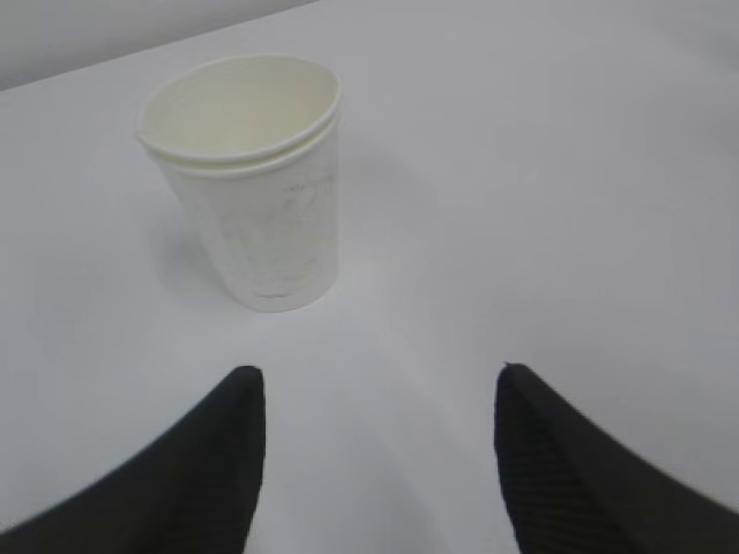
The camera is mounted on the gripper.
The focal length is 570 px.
Would you mind estimating how wide the cup located at (237, 132) is?
=> 2.4in
From the camera, how far is the cup located at (237, 132)?
=> 9.4in
Please estimate the real-world length of the cup located at (237, 132), taking its longest visible dimension.
=> 3.9in
